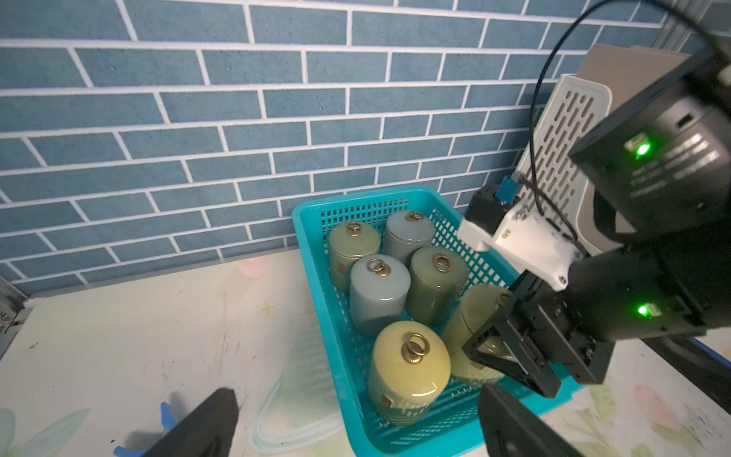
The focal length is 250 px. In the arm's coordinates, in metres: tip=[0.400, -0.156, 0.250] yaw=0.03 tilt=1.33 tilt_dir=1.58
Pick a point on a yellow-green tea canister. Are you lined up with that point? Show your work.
Yellow-green tea canister: pixel (473, 316)
Where the gripper would land, going straight down: below the image
Offset right in the image ≈ 0.126 m
Offset up in the image ≈ 0.111 m
Image right, in the arm's axes = (cos(yaw), sin(yaw)) = (cos(0.03), sin(0.03)) = (1.000, 0.030)
Image up, in the arm's axes = (-sin(yaw), cos(yaw)) = (-0.030, 1.000)
Move = offset right · image right + offset up · image up = 0.126 · (1.000, 0.030) + 0.111 · (-0.030, 1.000) = (0.123, 0.115) m
New position = tip + move = (0.400, -0.156) + (0.123, 0.115) = (0.523, -0.041) m
Length of the move = √(0.123² + 0.115²) = 0.168 m
Lined up (within 0.02 m)? 0.168 ≥ 0.02, so no
